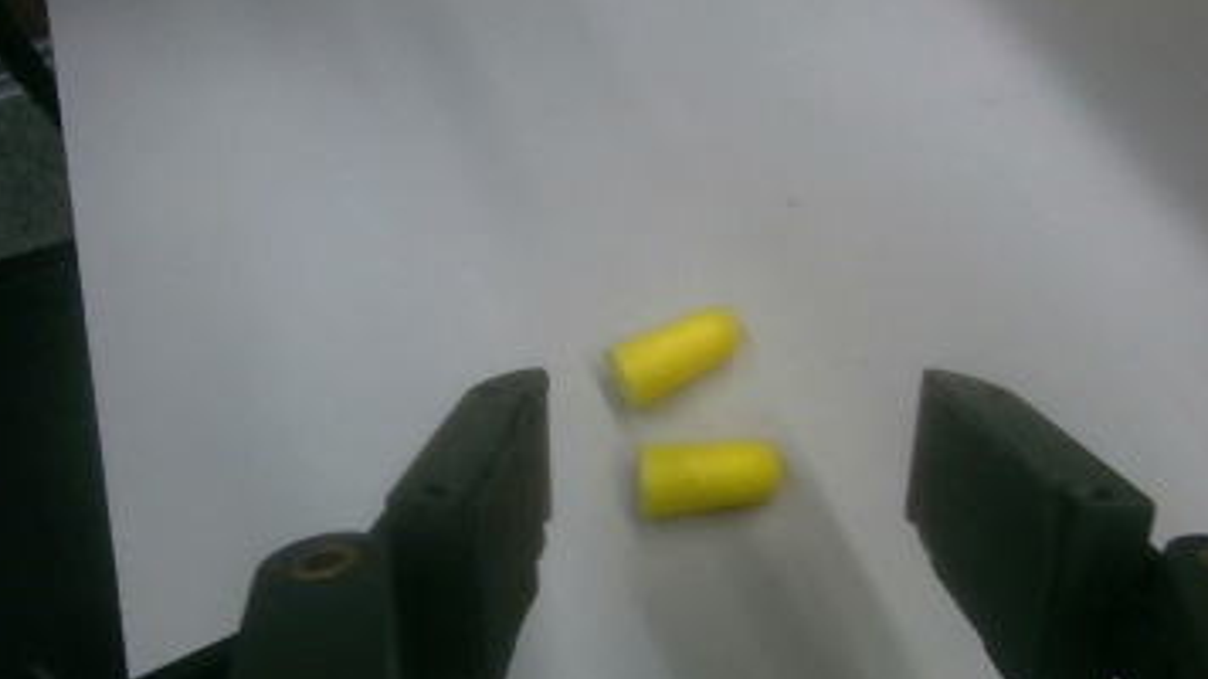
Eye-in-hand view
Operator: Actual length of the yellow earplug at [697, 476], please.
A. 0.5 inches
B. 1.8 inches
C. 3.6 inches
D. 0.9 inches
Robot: D
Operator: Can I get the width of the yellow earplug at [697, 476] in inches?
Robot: 0.4 inches
